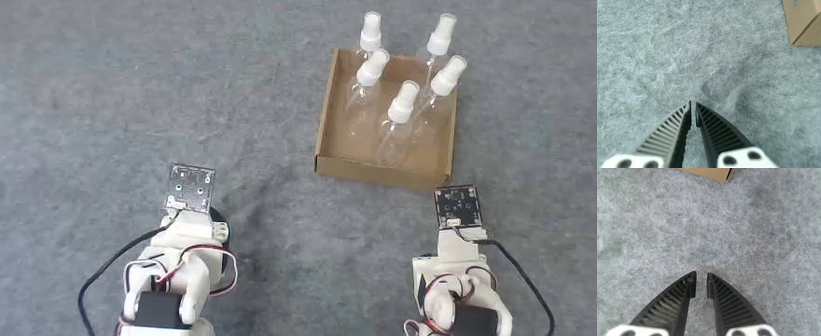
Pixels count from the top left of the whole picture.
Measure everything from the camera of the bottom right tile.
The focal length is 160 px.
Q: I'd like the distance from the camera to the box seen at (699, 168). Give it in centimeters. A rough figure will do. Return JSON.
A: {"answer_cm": 13}
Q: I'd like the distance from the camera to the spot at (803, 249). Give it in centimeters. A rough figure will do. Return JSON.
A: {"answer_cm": 15}
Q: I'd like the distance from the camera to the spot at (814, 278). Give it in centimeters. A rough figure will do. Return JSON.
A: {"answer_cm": 15}
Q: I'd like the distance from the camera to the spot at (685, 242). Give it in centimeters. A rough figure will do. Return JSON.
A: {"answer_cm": 14}
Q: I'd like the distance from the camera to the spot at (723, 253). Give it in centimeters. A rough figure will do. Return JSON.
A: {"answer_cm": 14}
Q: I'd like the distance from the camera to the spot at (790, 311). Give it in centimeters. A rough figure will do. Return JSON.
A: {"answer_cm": 14}
